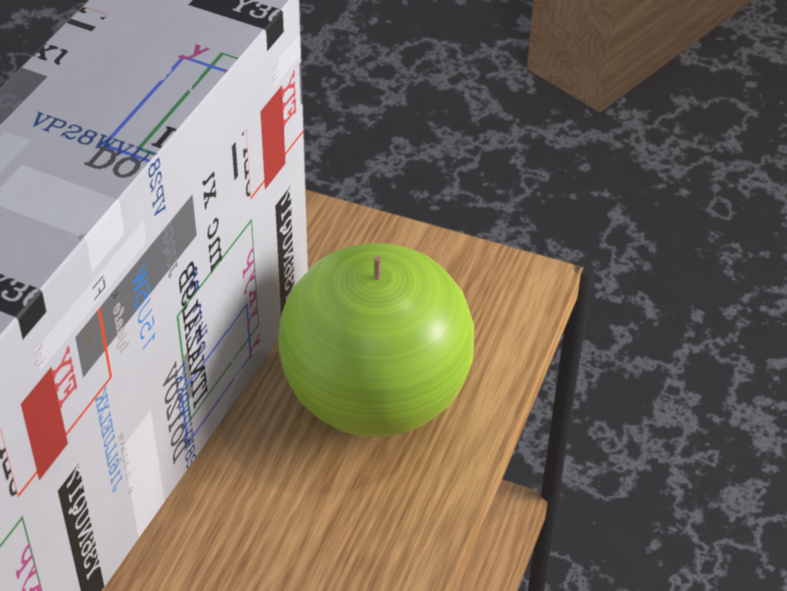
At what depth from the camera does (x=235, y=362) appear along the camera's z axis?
2.074ft

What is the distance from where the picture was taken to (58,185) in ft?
1.641

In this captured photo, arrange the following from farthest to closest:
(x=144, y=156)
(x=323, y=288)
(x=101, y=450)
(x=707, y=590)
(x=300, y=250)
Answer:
1. (x=707, y=590)
2. (x=300, y=250)
3. (x=323, y=288)
4. (x=101, y=450)
5. (x=144, y=156)

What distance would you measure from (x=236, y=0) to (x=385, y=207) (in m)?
1.689

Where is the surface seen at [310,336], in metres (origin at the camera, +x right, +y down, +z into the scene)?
(-0.030, 0.015, 0.595)

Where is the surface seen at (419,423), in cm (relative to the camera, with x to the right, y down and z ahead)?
(1.0, 4.8, 61.2)

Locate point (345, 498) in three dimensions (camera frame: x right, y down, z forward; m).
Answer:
(-0.018, 0.077, 0.615)

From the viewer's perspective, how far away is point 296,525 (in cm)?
60.7

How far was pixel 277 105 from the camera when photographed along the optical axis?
1.922ft

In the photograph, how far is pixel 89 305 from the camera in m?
0.502

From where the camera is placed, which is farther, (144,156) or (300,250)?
(300,250)

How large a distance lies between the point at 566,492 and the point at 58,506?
4.737 ft

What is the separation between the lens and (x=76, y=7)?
2548 millimetres

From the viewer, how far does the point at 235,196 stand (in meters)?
0.578

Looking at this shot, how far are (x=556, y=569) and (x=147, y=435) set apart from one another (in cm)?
133.3

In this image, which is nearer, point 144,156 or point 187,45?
point 144,156

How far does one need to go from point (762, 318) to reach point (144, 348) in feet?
5.483

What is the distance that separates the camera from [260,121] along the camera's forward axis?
1.891 feet

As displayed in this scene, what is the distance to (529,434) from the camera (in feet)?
6.517

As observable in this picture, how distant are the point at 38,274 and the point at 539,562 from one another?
450mm

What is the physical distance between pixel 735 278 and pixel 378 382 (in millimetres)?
1649

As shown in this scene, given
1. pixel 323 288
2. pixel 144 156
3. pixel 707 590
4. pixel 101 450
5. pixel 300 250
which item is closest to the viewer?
pixel 144 156

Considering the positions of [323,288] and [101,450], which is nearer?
[101,450]
